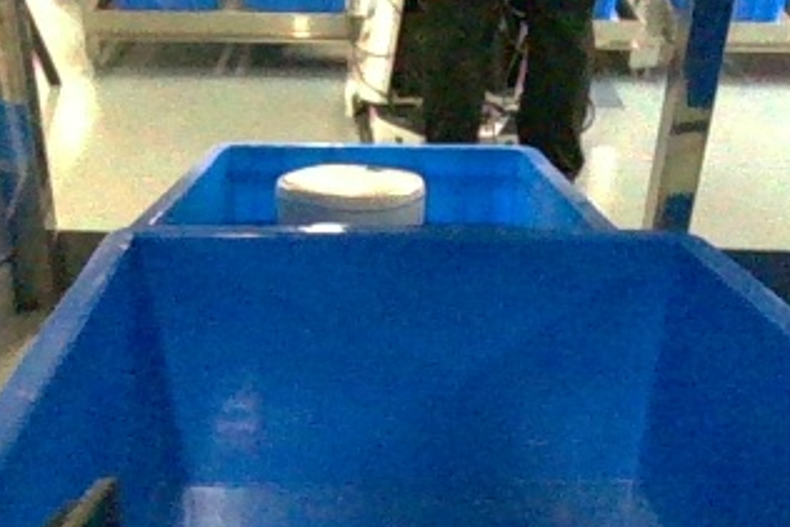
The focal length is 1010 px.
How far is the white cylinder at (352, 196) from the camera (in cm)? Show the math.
True size ≈ 13.8 cm
Edges: (278, 196), (423, 196)
Size in pixels = 423 - 278 = 145 px
Depth = focal length * true size / size in pixels = 1010 * 13.8 / 145 = 96.1 cm
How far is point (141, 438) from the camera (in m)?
0.570
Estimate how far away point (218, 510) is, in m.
0.627
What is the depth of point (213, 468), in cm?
64.9
